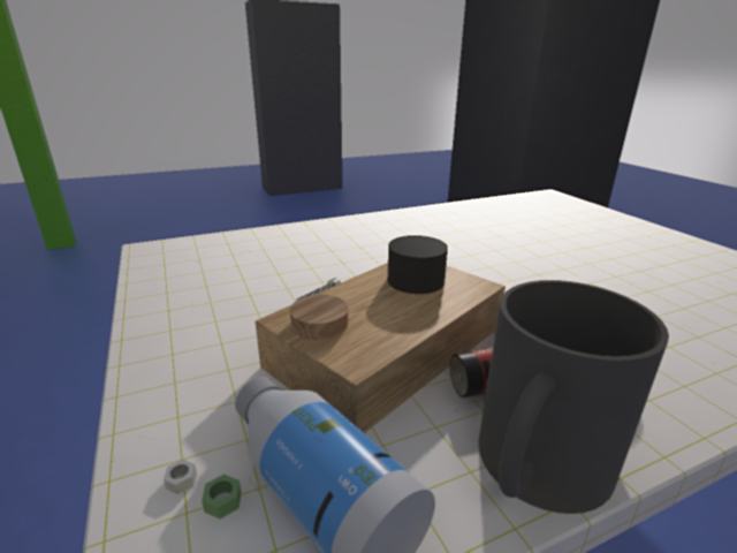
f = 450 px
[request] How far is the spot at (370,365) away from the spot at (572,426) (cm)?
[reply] 12.8
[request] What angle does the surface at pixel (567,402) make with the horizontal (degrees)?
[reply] 90
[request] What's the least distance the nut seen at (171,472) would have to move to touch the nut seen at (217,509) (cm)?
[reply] 1.2
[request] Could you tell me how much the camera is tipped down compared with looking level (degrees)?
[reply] 26
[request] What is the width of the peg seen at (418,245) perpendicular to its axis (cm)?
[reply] 5.4
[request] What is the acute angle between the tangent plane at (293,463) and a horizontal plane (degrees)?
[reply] 47
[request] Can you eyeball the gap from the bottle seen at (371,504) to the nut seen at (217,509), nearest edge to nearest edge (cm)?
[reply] 1.1
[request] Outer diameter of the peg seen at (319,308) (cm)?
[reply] 4.4
